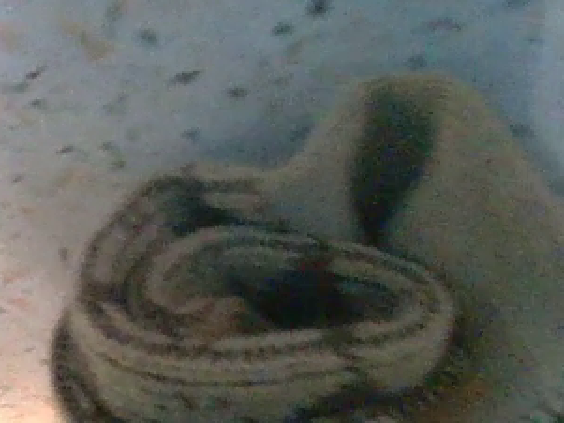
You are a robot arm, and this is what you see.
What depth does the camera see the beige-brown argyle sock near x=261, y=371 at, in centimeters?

The beige-brown argyle sock near x=261, y=371 sits about 6.5 cm away.

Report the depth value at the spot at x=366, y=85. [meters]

Roughly 0.086 m from the viewpoint.

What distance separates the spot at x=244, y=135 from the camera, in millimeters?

Close to 90 mm.

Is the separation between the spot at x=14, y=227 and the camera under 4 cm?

no

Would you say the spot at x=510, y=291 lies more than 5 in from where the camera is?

no

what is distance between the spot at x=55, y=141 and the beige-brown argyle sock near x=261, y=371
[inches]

Best guess: 1.7 in.

